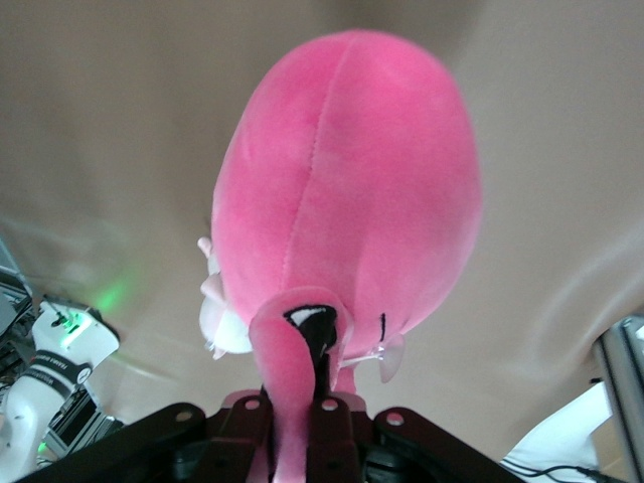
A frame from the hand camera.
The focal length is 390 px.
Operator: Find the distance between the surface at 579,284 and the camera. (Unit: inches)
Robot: 19.0 inches
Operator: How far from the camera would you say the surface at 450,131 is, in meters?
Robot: 0.165 meters
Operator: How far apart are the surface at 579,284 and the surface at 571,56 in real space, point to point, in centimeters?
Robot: 28.0 centimeters
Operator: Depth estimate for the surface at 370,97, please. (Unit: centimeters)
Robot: 15.8 centimeters
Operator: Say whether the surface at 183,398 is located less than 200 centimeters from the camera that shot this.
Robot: yes
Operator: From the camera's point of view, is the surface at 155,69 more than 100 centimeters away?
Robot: no
